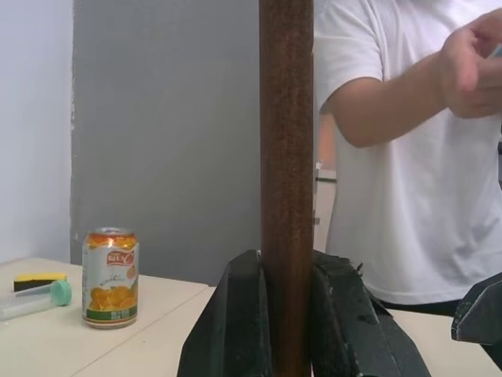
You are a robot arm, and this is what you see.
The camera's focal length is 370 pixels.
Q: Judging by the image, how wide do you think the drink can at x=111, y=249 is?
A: approx. 60 mm
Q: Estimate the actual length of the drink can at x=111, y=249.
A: approx. 115 mm
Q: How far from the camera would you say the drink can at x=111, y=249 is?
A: approx. 415 mm
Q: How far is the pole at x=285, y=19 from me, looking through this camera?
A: approx. 75 mm
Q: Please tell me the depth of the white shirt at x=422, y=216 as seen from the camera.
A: approx. 625 mm
